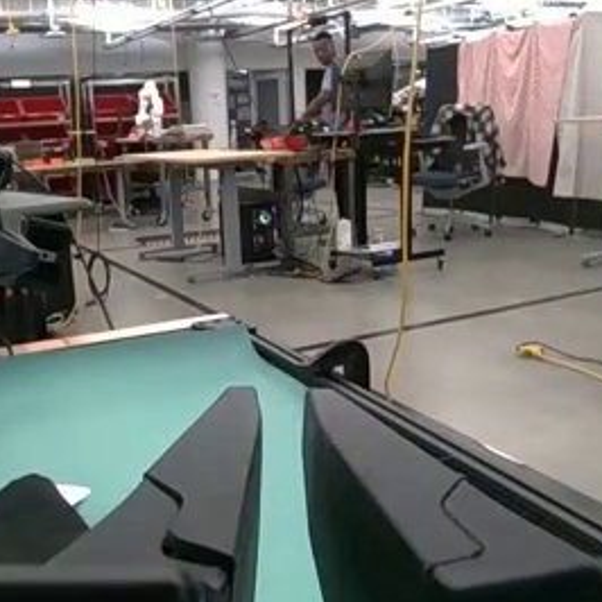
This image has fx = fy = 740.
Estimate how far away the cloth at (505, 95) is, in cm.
534.7
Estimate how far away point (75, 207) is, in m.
0.68
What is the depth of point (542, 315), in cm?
365.2
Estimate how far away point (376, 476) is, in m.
0.08
